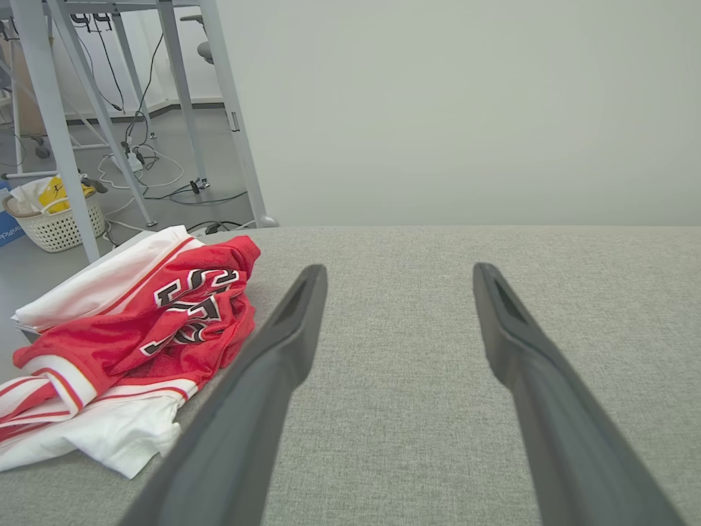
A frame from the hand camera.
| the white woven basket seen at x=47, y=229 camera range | 1214 millimeters |
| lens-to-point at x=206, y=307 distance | 286 millimeters |
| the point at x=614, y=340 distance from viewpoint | 265 millimeters |
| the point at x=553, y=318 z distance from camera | 292 millimeters |
